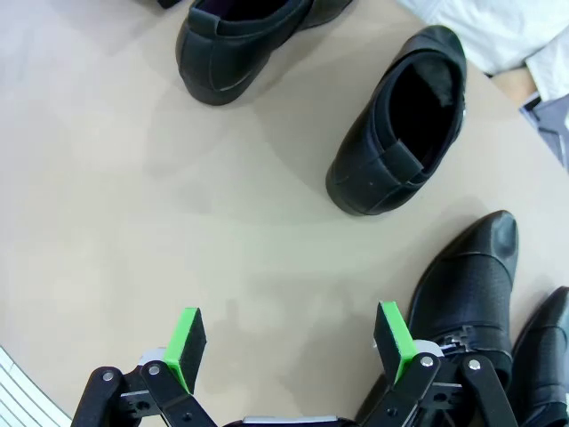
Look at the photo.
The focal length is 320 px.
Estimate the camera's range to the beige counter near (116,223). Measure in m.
0.247 meters
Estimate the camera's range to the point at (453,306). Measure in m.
0.224 meters
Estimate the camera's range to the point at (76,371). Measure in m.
0.221 meters
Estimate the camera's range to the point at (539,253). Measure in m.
0.299 meters
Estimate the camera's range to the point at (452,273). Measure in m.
0.249 meters
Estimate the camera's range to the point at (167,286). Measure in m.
0.246 meters
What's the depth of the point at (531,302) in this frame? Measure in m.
0.289 meters
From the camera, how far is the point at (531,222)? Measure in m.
0.304 meters
